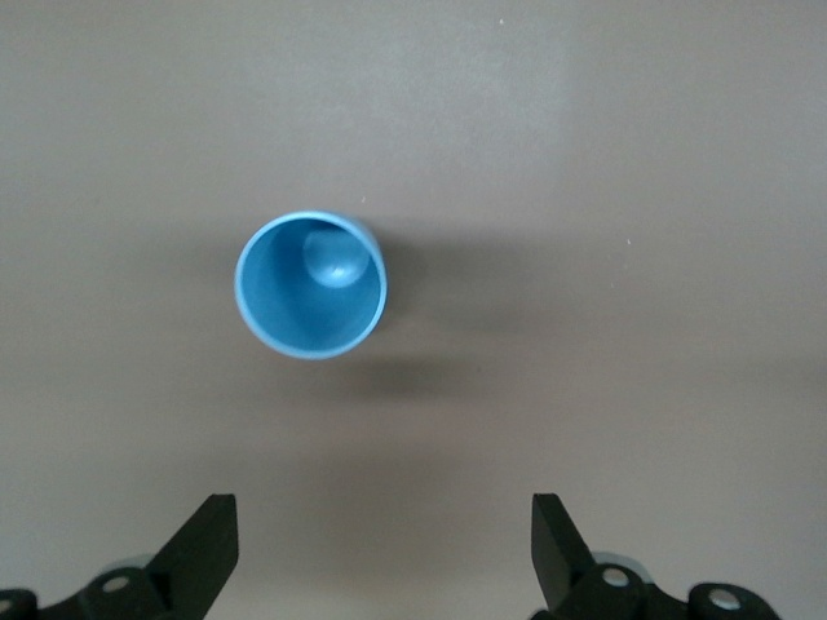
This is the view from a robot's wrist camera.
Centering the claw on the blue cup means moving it 7 cm left and 7 cm up.
